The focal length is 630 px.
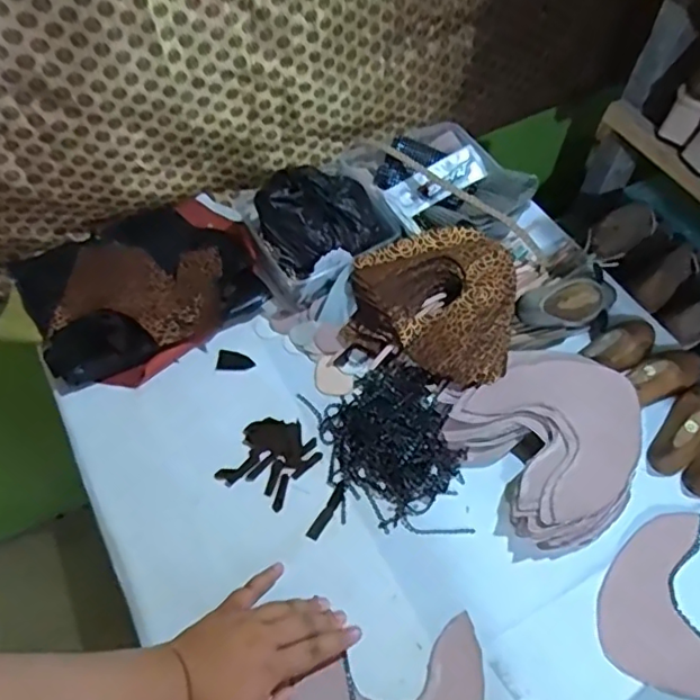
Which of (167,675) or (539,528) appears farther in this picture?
(539,528)

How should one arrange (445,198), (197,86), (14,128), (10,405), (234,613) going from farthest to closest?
(10,405)
(445,198)
(197,86)
(14,128)
(234,613)

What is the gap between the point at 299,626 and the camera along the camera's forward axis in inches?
21.23

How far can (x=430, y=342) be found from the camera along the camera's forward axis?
690 mm

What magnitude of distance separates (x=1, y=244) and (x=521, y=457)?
2.244 feet

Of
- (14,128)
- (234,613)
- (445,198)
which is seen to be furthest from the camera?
(445,198)

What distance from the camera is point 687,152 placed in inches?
31.73

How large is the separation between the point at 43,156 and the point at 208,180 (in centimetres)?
21.8

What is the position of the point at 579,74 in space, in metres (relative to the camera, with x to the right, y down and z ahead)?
(0.383, -0.461, 1.059)

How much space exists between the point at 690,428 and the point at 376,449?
0.331 m

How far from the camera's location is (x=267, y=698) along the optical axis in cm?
50.2

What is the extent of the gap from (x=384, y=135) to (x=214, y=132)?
0.261m

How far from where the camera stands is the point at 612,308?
0.795m

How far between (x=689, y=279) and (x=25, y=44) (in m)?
0.919

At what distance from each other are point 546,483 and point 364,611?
0.215 metres

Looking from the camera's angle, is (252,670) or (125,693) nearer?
(125,693)

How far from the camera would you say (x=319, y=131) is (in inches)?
33.80

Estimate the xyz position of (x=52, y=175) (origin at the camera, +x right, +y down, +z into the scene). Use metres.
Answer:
(-0.341, -0.200, 0.724)

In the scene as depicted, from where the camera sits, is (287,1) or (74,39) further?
(287,1)

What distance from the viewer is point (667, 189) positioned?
1.097 meters

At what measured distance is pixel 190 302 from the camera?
2.394 feet

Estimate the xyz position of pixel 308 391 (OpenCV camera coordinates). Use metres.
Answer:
(-0.047, 0.047, 0.716)

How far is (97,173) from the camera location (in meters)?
0.754
